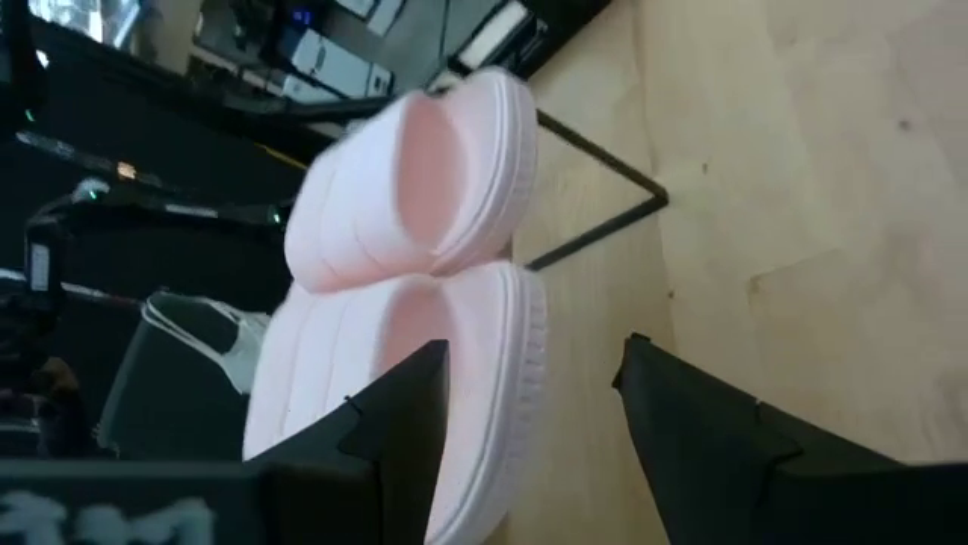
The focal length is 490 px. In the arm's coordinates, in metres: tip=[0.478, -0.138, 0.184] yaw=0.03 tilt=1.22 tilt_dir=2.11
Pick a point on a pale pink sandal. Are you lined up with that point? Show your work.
Pale pink sandal: pixel (412, 203)
Where the gripper would land if it went straight down: (869, 473)
Gap right in the image ≈ -0.063 m
Gap up in the image ≈ 0.091 m
Image right, in the arm's axes = (cos(yaw), sin(yaw)) = (cos(0.03), sin(0.03)) = (1.000, 0.030)
Image up, in the arm's axes = (-sin(yaw), cos(yaw)) = (-0.030, 1.000)
Move = gap right × image right + gap up × image up = -0.063 × (1.000, 0.030) + 0.091 × (-0.030, 1.000) = (-0.066, 0.089) m
New position = tip + move = (0.478, -0.138) + (-0.066, 0.089) = (0.412, -0.049) m
Distance to move = √((-0.066)² + 0.089²) = 0.111 m
Lined up (within 0.02 m)? 0.111 ≥ 0.02, so no
